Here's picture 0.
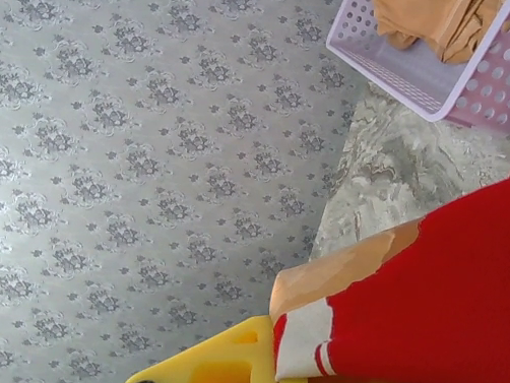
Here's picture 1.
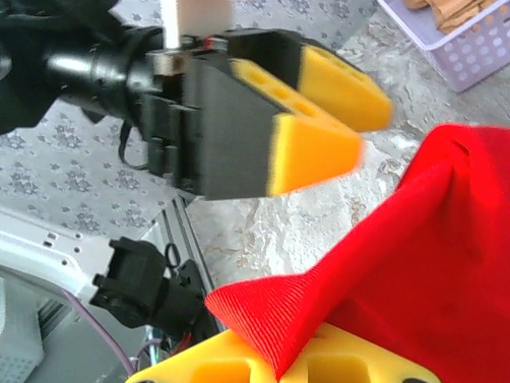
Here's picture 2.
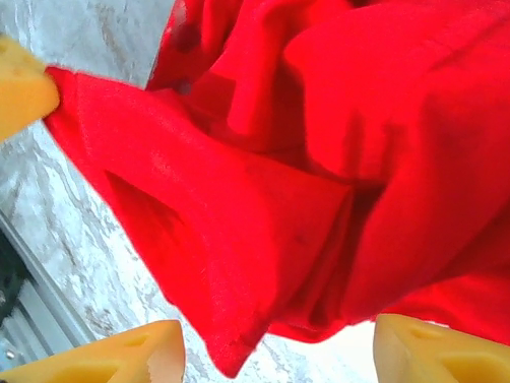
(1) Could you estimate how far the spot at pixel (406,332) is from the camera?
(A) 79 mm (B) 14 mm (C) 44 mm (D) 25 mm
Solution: A
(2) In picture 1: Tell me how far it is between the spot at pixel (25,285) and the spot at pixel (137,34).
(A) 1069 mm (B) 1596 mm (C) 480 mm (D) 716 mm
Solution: D
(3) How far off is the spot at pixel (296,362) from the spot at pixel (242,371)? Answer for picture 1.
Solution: 10 mm.
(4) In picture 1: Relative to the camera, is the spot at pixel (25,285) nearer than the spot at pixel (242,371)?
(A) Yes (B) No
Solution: B
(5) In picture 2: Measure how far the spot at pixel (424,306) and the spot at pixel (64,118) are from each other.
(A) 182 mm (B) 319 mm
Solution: A
